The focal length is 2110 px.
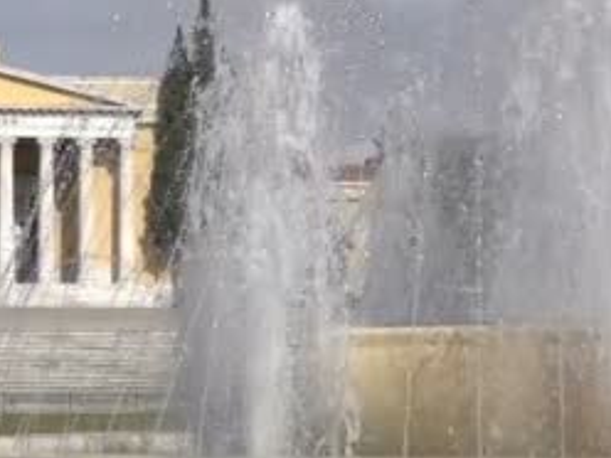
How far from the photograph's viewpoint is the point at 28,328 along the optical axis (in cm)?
4690

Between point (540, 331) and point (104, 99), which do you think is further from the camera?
point (104, 99)

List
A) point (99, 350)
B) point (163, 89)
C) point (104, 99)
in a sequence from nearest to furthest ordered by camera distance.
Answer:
point (163, 89)
point (99, 350)
point (104, 99)

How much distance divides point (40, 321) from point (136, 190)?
20773 mm

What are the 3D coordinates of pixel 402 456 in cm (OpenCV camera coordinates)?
(37, 86, 800)

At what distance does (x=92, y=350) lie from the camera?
146 ft

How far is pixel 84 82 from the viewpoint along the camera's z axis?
6793 cm

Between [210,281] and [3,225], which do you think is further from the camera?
[3,225]

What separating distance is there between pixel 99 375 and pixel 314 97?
27.8 m

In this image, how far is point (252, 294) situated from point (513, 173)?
1644 mm

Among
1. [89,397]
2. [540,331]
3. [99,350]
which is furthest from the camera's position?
[99,350]

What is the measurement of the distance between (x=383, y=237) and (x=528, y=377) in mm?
5674

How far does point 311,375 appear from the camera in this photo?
9.58 m

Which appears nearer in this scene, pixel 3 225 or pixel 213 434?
pixel 213 434

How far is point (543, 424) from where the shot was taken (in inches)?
303

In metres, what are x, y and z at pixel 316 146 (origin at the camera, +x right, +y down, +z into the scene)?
(0.06, -0.49, 12.43)

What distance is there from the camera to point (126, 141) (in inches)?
2495

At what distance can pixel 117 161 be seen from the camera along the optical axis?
7137 centimetres

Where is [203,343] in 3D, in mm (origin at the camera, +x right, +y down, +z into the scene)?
(-533, 598, 10975)

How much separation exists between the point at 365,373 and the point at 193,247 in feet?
13.3

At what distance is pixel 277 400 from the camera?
33.1 feet

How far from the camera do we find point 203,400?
10.6 meters

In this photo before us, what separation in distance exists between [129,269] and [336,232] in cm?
5651
